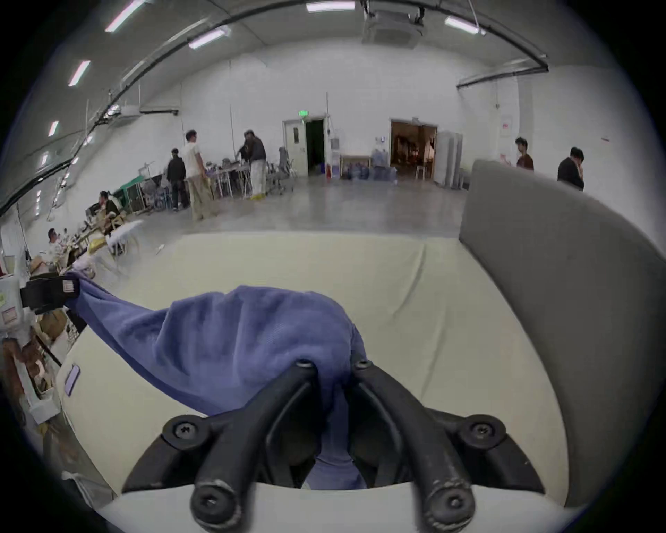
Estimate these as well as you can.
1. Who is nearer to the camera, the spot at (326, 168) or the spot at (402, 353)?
the spot at (402, 353)
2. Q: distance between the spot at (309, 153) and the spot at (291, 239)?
roughly 20.2 ft
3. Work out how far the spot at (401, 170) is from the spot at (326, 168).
roughly 9.0 ft
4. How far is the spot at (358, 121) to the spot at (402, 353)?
roughly 21.9 ft
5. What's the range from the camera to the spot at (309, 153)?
roughly 19.5 ft
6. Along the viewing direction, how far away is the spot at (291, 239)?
roughly 3.5 ft
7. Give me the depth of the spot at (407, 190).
roughly 15.1 ft
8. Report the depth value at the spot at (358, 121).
roughly 16.8 ft
